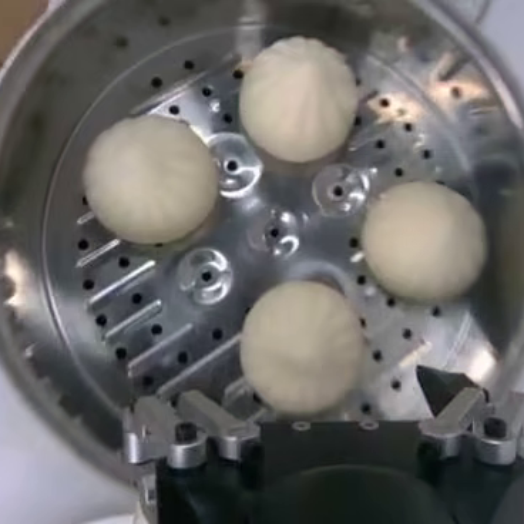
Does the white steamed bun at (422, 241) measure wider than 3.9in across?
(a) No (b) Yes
(a)
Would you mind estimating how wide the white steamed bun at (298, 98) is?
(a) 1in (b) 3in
(b)
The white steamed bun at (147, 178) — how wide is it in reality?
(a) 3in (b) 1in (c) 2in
(a)
